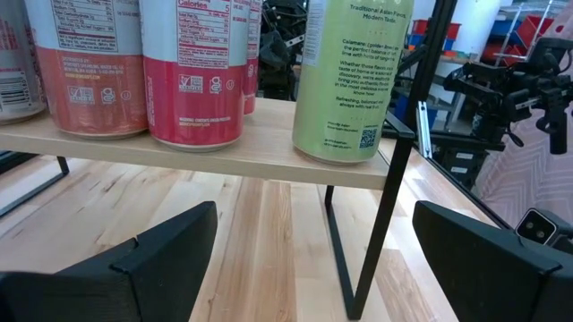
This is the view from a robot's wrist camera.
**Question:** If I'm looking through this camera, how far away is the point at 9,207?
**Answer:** Approximately 13.7 in

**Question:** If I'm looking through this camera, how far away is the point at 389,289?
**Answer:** Approximately 11.0 in

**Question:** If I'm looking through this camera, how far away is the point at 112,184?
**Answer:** Approximately 16.9 in

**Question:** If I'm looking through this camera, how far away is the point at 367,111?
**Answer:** Approximately 7.6 in

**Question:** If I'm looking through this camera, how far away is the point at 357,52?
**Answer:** Approximately 6.9 in

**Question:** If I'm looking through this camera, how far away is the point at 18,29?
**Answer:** Approximately 7.8 in

